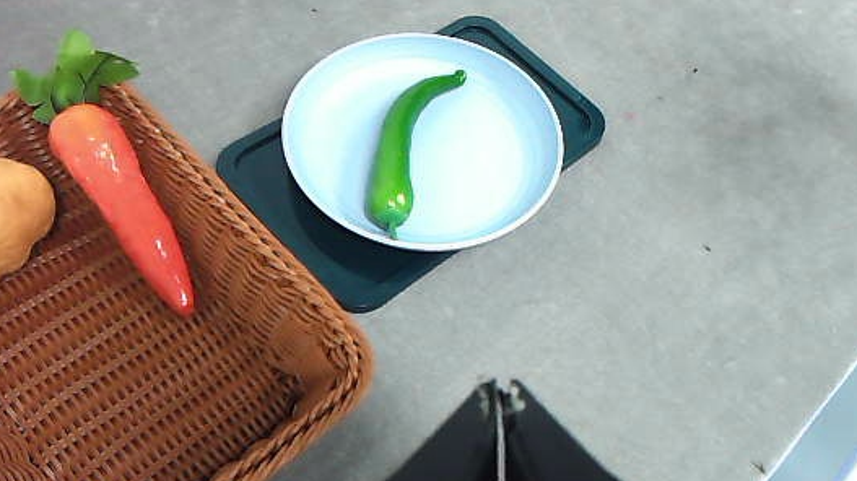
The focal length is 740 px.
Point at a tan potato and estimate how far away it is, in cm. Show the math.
Location: (2, 218)
Edge pixels: (13, 161), (13, 272)
Size in the image = 272 - 161 = 111 px
Physical size: about 6.3 cm
Depth = focal length * physical size / size in the image = 740 * 6.3 / 111 = 42.0 cm
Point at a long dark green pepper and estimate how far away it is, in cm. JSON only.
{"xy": [402, 148], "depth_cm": 52.2}
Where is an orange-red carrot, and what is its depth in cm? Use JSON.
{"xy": [124, 197], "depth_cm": 43.6}
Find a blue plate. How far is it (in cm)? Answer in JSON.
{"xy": [500, 173], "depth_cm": 55.2}
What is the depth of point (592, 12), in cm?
66.8
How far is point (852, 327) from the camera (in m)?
0.535
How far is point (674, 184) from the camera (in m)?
0.579
